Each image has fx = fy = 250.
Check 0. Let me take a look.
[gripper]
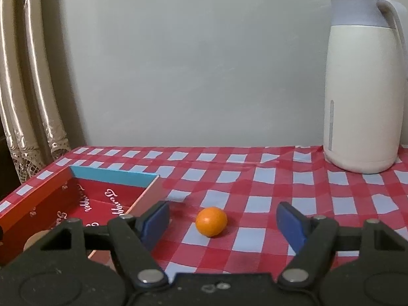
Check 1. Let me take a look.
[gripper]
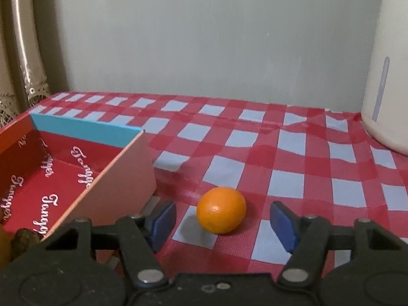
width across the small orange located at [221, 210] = 3.1 centimeters
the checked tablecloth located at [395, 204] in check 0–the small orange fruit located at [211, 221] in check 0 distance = 22.5 centimeters
